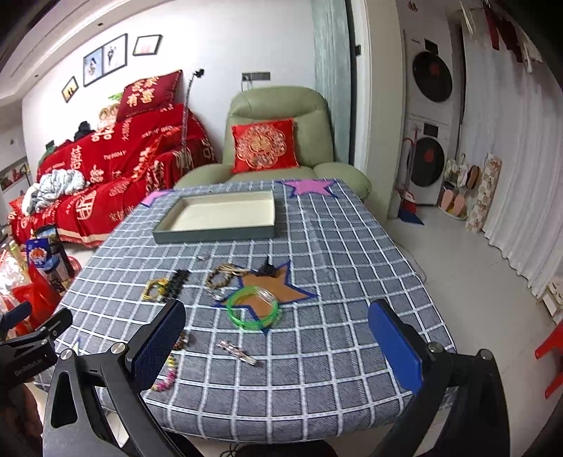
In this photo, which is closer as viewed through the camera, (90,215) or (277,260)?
(277,260)

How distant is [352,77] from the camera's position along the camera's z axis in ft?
3.72

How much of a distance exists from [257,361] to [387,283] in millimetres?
270

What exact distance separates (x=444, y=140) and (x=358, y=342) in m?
2.16

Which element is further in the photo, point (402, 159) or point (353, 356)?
point (402, 159)

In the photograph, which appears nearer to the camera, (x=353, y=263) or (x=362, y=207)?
(x=353, y=263)

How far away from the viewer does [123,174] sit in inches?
59.93

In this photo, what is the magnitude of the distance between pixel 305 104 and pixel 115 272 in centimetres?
152.0

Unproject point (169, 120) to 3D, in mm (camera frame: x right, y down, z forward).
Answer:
(-904, -1013, 1471)

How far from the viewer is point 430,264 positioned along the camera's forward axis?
120.8cm

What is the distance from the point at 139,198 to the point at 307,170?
1075 mm

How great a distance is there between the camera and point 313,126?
1.34 metres

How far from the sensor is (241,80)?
5.098 feet

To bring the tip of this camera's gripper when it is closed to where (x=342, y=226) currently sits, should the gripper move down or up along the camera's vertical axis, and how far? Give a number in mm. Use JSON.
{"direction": "up", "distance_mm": 70}

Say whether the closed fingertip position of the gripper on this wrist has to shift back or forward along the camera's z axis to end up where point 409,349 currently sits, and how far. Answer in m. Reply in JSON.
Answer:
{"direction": "back", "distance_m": 0.066}

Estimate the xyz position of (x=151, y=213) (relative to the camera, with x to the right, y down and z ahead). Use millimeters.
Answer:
(-416, -88, 637)

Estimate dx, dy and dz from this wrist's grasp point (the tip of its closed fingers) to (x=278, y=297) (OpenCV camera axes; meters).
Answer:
(0.004, 0.060, 0.227)

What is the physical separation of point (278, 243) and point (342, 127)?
4.166 ft

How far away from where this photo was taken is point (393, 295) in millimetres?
339

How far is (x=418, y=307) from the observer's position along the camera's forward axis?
12.13 inches

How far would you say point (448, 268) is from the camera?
1.16 m

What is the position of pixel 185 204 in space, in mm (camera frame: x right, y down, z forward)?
(-284, -112, 638)

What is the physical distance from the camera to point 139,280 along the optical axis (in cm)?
38.9

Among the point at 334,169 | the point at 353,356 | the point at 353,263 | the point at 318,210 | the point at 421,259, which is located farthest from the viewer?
the point at 421,259

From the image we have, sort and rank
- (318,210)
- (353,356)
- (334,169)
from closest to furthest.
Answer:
(353,356) → (318,210) → (334,169)

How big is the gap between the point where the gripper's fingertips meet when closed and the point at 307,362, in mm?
187

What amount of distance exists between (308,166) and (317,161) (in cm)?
7.7
